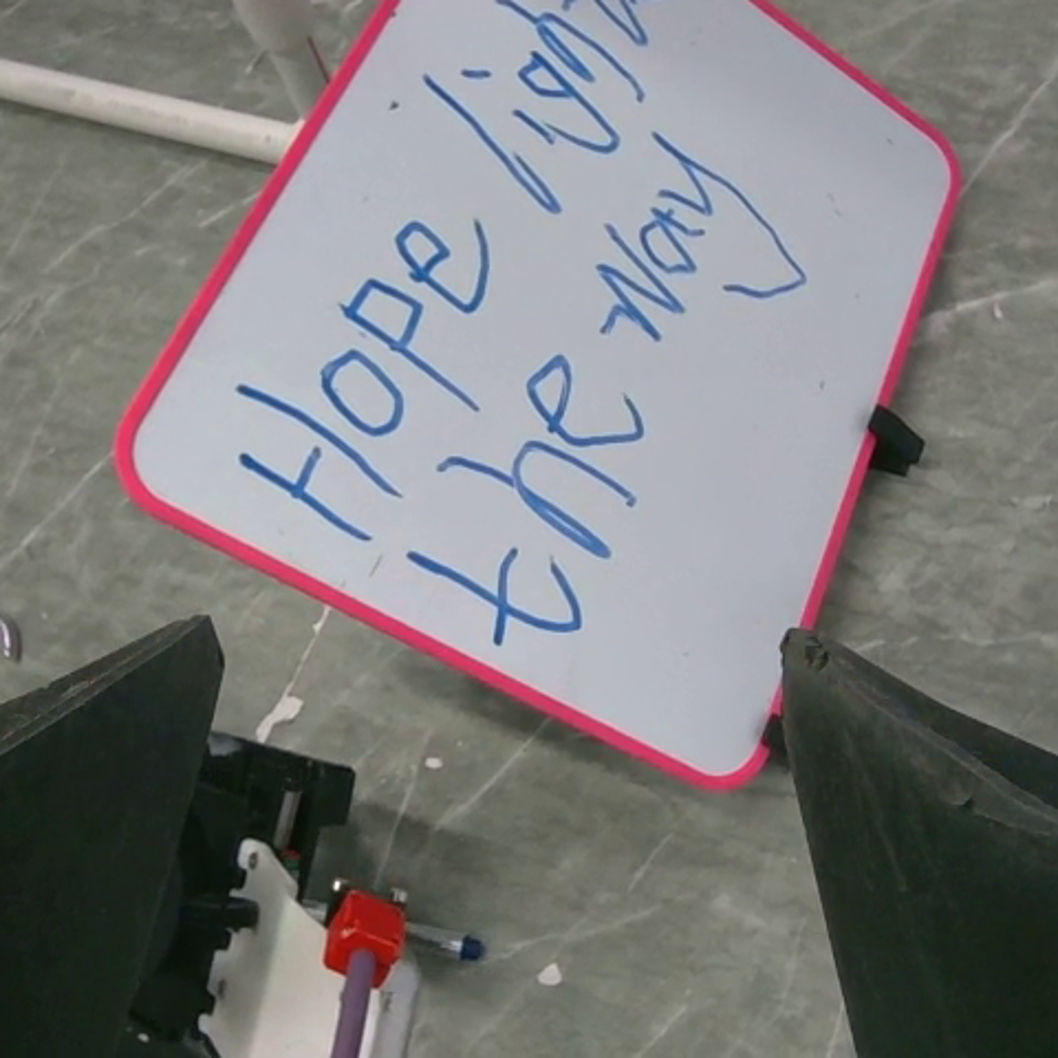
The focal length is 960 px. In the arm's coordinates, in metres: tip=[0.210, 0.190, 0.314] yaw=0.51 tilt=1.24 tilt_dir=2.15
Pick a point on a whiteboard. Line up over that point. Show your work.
Whiteboard: pixel (521, 380)
Spot straight below the gripper: (652, 806)
Gap right in the image ≈ -0.036 m
Gap up in the image ≈ 0.153 m
Image right, in the arm's axes = (cos(yaw), sin(yaw)) = (cos(0.51), sin(0.51)) = (0.873, 0.488)
Image up, in the arm's axes = (-sin(yaw), cos(yaw)) = (-0.488, 0.873)
Move = gap right × image right + gap up × image up = -0.036 × (0.873, 0.488) + 0.153 × (-0.488, 0.873) = (-0.106, 0.116) m
New position = tip + move = (0.210, 0.190) + (-0.106, 0.116) = (0.104, 0.306) m
Distance to move = √((-0.106)² + 0.116²) = 0.157 m
Lined up already (within 0.02 m)? 0.157 ≥ 0.02, so no
